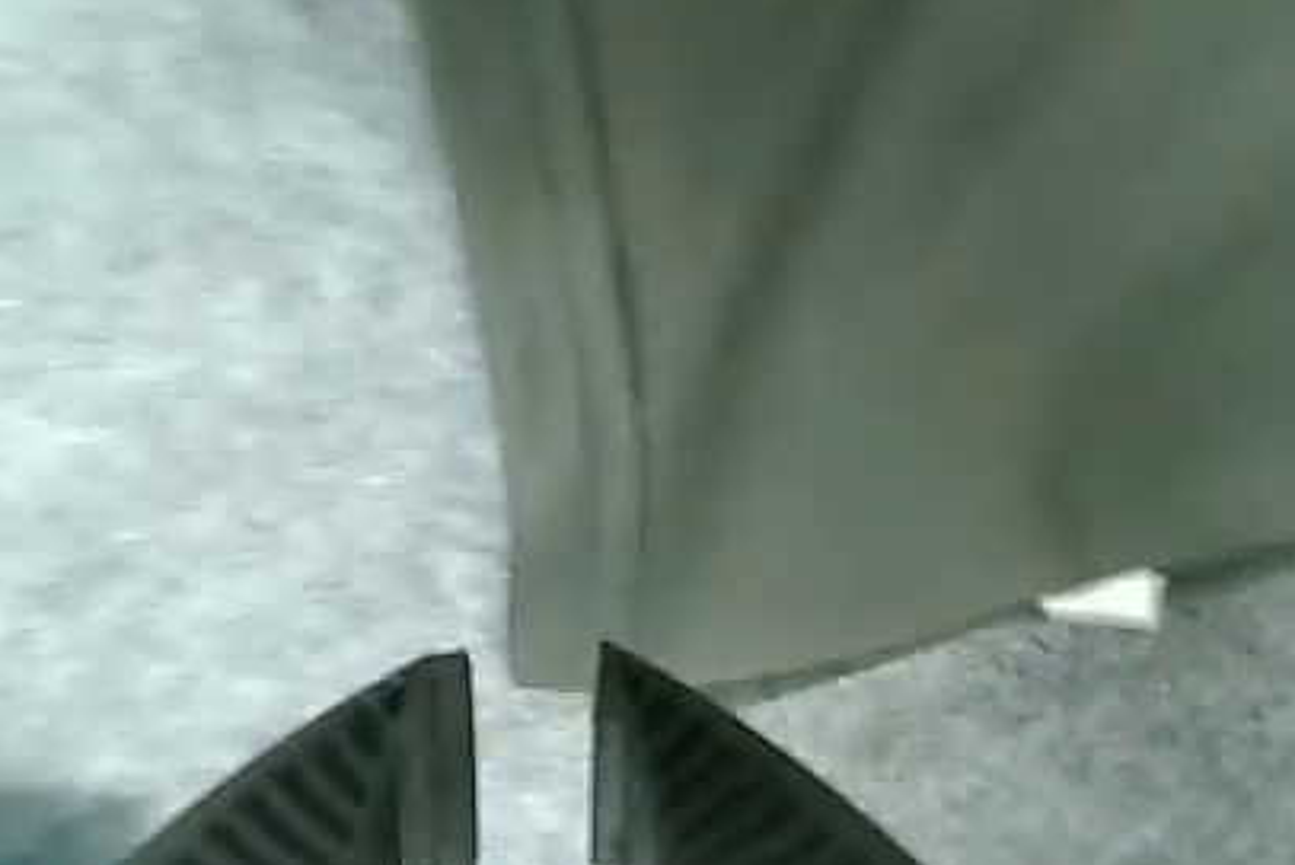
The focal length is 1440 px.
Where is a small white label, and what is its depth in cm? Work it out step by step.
Pixel: (1098, 604)
Endpoints: (1041, 600), (1165, 600)
Size in pixels = 1165 - 1041 = 124 px
Real size ~ 1.7 cm
Depth = focal length * real size / size in pixels = 1440 * 1.7 / 124 = 19.7 cm
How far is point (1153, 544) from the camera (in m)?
0.194
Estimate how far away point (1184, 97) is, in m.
0.174
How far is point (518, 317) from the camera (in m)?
0.185
